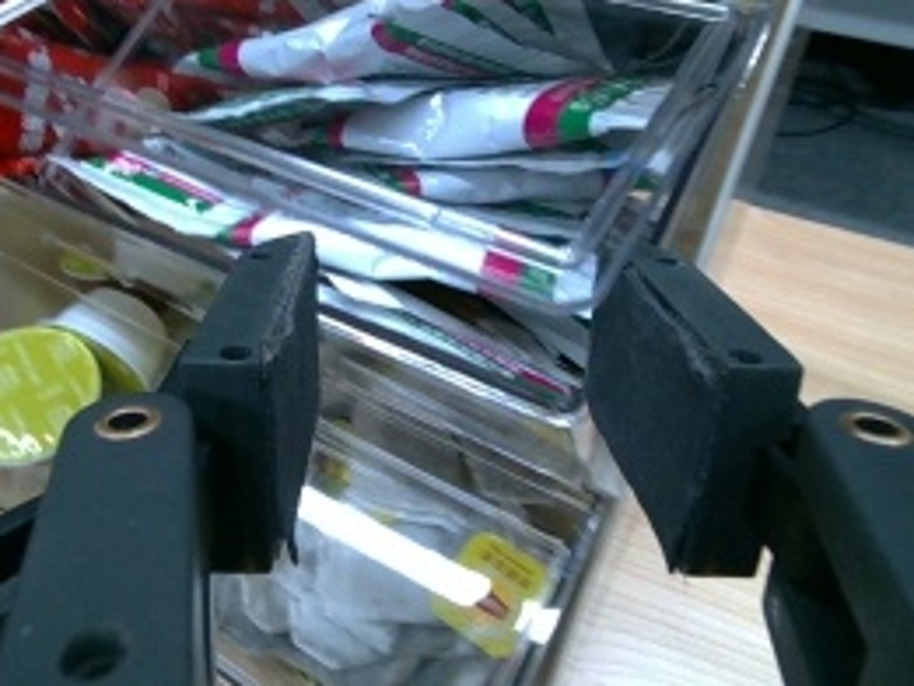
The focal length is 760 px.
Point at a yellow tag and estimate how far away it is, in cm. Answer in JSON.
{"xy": [485, 621], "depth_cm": 21.9}
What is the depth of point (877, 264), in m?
0.447
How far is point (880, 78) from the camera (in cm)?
190.9
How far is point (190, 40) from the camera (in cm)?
19.3
